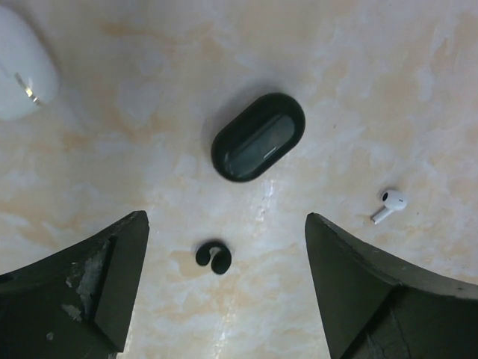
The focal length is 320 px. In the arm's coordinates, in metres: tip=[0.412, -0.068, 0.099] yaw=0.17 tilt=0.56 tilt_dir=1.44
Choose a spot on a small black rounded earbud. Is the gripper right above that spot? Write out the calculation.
Small black rounded earbud: at (213, 257)
Spot straight below the gripper: (202, 169)
Error right in the picture ≈ 0.007 m
Error up in the picture ≈ -0.069 m
Picture right, in the arm's axes = (cos(yaw), sin(yaw)) = (cos(0.17), sin(0.17)) = (0.986, 0.169)
Picture up, in the arm's axes = (-sin(yaw), cos(yaw)) = (-0.169, 0.986)
Move = error right × picture right + error up × picture up = 0.007 × (0.986, 0.169) + (-0.069) × (-0.169, 0.986) = (0.019, -0.067) m
Target = tip + move = (0.412, -0.068) + (0.019, -0.067) = (0.431, -0.135) m
Distance to move = √(0.019² + (-0.067)²) = 0.070 m
Lined up (within 0.02 m)? 0.070 ≥ 0.02, so no
